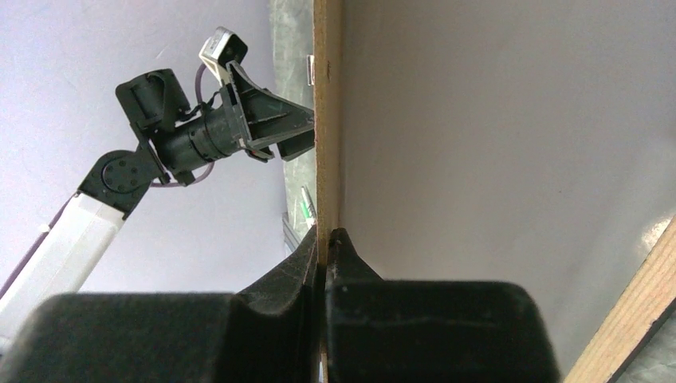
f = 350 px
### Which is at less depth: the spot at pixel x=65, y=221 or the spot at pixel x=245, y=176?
spot at pixel x=65, y=221

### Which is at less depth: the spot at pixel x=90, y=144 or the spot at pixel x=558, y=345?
spot at pixel x=558, y=345

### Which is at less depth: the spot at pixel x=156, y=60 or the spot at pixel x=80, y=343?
spot at pixel x=80, y=343

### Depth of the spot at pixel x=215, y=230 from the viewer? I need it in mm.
705

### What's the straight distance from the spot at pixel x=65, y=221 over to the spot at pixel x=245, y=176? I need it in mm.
336

